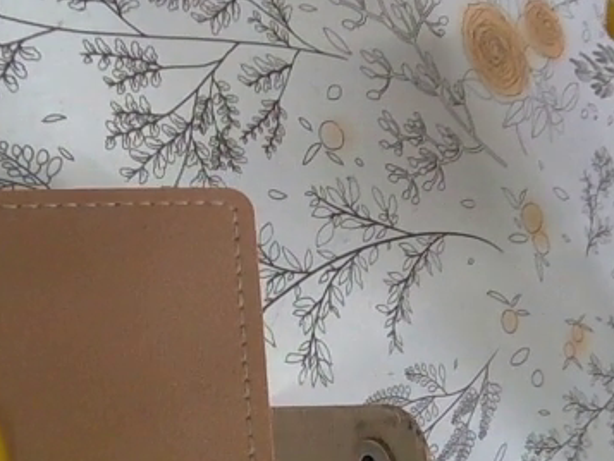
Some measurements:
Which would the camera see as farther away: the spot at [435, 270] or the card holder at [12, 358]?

spot at [435, 270]

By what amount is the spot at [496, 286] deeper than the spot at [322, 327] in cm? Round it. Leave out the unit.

5

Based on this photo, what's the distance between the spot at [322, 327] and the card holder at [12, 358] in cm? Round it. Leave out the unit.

8

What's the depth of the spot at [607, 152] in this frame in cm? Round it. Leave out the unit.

29

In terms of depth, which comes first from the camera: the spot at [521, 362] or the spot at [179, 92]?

spot at [179, 92]

